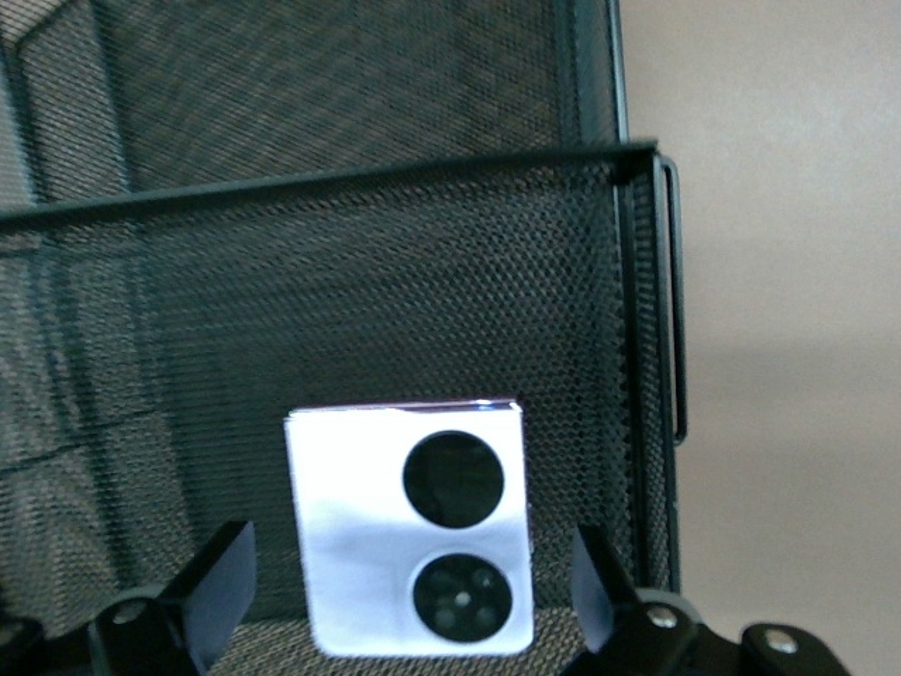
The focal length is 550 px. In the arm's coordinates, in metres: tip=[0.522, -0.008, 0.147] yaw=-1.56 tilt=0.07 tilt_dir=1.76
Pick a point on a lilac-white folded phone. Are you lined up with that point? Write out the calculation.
Lilac-white folded phone: pixel (410, 541)
Spot straight below the gripper: (421, 526)
Error right in the picture ≈ -0.004 m
Error up in the picture ≈ -0.006 m
Picture right, in the arm's axes = (cos(yaw), sin(yaw)) = (cos(-1.56), sin(-1.56)) = (0.011, -1.000)
Picture up, in the arm's axes = (-sin(yaw), cos(yaw)) = (1.000, 0.011)
Move = error right · picture right + error up · picture up = -0.004 · (0.011, -1.000) + (-0.006) · (1.000, 0.011) = (-0.006, 0.004) m
Target = tip + move = (0.522, -0.008) + (-0.006, 0.004) = (0.516, -0.004) m
Distance to move = √((-0.006)² + 0.004²) = 0.007 m
Lined up (within 0.02 m)? 0.007 < 0.02, so yes
